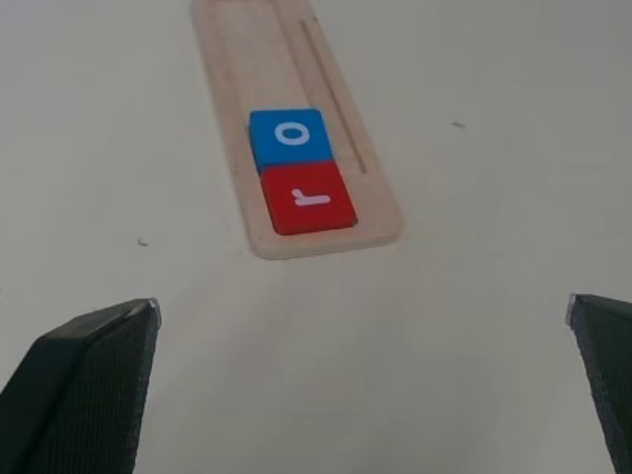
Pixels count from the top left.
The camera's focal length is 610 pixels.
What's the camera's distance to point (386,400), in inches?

Close to 8.2 in.

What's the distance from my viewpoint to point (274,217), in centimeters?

24.8 cm.

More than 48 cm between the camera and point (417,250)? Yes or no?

No

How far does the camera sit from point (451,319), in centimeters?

That's 23.2 cm.

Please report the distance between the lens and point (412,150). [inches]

I'd estimate 11.4 in.

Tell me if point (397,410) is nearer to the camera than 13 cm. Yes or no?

No

